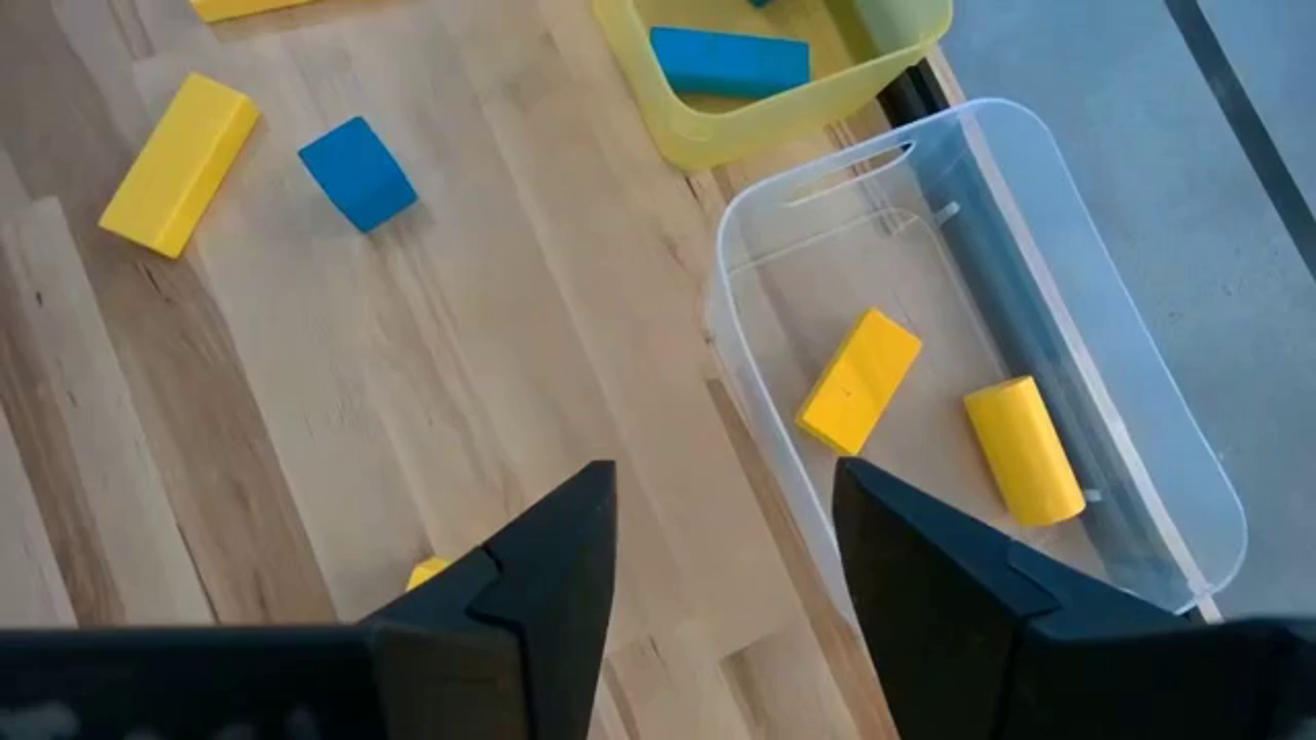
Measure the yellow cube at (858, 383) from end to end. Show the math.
Actual size ≈ 6.3 cm
Edges: (823, 441), (896, 324)
Size in pixels = √((896 - 823)² + (441 - 324)²) = 138 px
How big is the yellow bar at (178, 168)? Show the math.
Actual size ≈ 7.5 cm
Edges: (136, 242), (225, 87)
Size in pixels = √((225 - 136)² + (242 - 87)²) = 179 px
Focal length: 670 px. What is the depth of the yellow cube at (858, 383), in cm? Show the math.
Depth = focal length · actual size / size in pixels = 670 · 6.3 / 138 = 30.6 cm
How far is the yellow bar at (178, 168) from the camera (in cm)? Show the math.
Depth = focal length · actual size / size in pixels = 670 · 7.5 / 179 = 28.1 cm
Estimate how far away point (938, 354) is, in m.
0.322
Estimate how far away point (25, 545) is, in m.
0.259
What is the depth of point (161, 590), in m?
0.263
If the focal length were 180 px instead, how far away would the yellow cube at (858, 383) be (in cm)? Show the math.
Depth = focal length · actual size / size in pixels = 180 · 6.3 / 138 = 8.2 cm
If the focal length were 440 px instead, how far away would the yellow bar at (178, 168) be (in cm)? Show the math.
Depth = focal length · actual size / size in pixels = 440 · 7.5 / 179 = 18.4 cm
